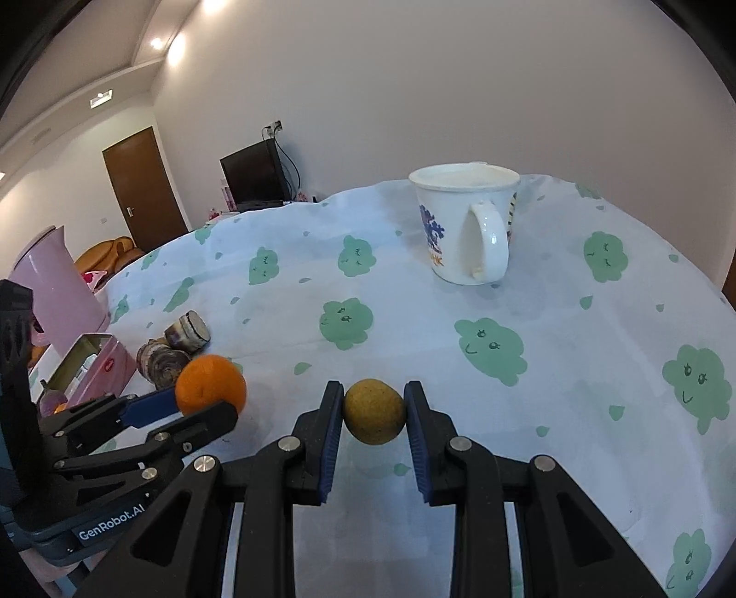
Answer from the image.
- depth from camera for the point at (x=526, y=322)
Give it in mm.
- 193 mm
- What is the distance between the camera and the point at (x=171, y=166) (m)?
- 2.789 m
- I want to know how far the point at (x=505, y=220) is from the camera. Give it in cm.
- 20.0 cm
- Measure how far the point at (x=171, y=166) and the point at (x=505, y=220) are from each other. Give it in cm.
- 438.9 cm
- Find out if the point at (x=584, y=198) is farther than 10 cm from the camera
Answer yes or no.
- Yes
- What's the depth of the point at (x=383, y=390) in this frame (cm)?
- 10.8 cm
